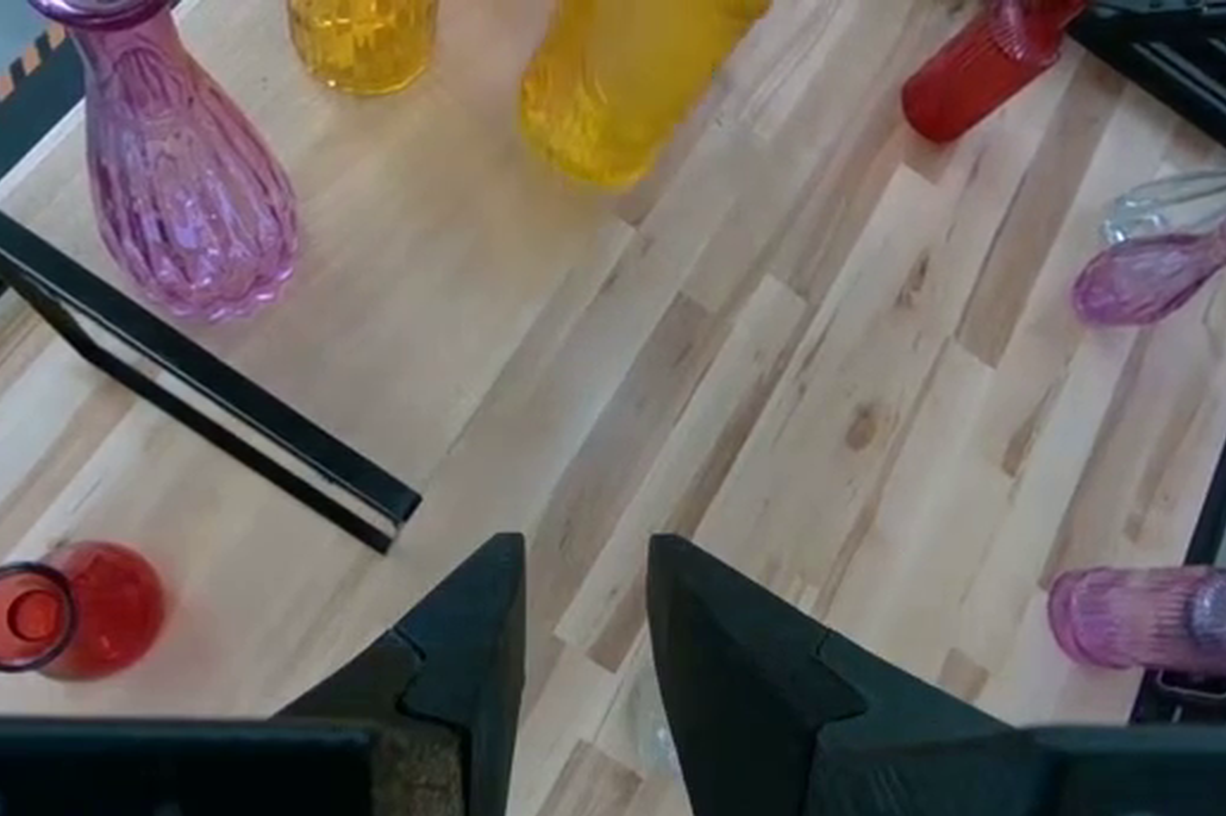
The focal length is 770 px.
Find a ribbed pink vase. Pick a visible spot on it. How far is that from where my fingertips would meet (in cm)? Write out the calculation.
Where the fingertips would meet: at (597, 570), depth ≈ 11.0 cm
Ribbed pink vase: at (191, 181), depth ≈ 23.8 cm
Forward = object depth - fingertip depth = 23.8 - 11.0 = 12.8 cm
Right of the fingertips ≈ -11.4 cm
Down from the fingertips ≈ -9.8 cm
Distance = √(forward² + right² + down²) = √(12.8² + (-11.4)² + (-9.8)²) = 19.7 cm
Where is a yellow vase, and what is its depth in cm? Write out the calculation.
Pixel: (365, 39)
Opposite edges: (296, 47), (432, 47)
Apparent size = 432 - 296 = 136 px
True size ≈ 5.6 cm
Depth = focal length · true size / apparent size = 770 · 5.6 / 136 = 31.7 cm
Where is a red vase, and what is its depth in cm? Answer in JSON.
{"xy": [63, 610], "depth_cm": 31.2}
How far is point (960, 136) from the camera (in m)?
0.580
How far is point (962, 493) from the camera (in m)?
0.515
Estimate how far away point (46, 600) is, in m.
0.314
